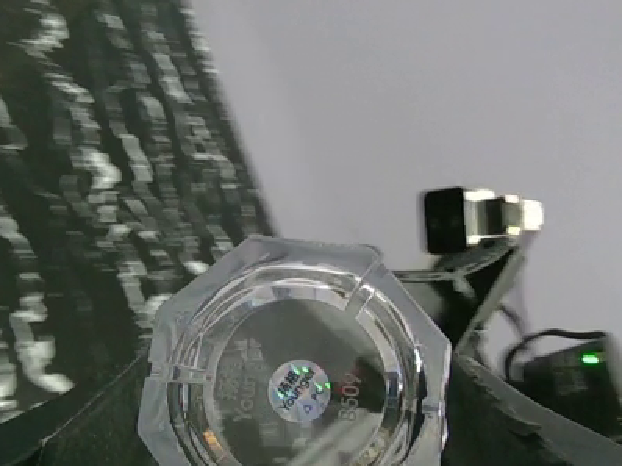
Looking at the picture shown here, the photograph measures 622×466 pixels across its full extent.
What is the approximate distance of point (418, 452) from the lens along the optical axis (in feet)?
0.404

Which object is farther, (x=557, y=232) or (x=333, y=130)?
(x=333, y=130)

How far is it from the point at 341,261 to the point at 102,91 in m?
0.565

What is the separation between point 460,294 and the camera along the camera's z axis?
0.297 metres

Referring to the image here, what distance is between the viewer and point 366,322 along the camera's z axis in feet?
0.424

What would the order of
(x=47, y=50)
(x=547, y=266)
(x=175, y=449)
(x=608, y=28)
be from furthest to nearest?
(x=547, y=266) > (x=608, y=28) > (x=47, y=50) > (x=175, y=449)

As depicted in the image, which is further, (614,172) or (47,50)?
(614,172)

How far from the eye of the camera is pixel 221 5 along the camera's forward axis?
859mm

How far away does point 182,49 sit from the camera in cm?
79.1

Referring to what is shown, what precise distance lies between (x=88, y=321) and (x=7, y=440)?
44.8 centimetres

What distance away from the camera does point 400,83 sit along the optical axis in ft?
2.488

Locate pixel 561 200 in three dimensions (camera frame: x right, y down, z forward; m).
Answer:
(0.282, -0.035, 0.689)

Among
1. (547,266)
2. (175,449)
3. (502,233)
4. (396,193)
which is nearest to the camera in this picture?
(175,449)

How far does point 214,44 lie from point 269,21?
0.286 feet

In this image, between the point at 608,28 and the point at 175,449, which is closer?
the point at 175,449

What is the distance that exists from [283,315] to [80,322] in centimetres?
41.7

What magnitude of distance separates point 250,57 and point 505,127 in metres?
0.352

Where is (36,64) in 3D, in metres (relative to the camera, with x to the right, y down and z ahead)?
(-0.252, -0.153, 0.573)

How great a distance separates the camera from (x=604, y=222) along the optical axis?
672mm

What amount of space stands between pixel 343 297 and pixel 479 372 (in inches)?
1.29

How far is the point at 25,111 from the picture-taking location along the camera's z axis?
540mm

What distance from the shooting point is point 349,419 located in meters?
0.126

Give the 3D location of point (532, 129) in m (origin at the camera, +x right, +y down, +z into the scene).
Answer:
(0.248, -0.115, 0.696)
